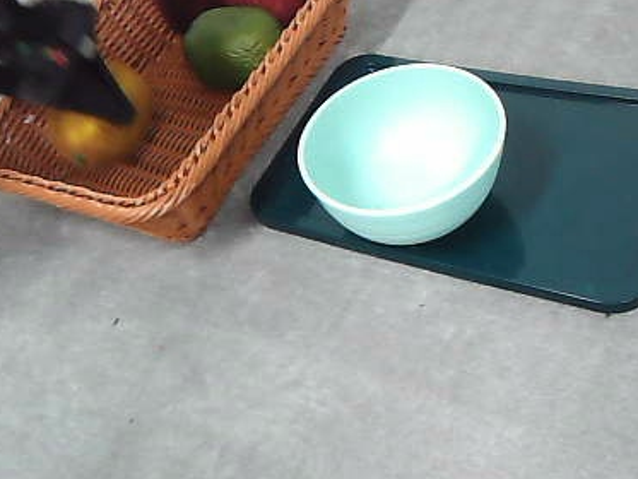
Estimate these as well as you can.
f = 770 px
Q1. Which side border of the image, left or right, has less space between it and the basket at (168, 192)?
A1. left

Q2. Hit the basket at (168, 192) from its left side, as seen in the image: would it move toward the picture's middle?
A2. yes

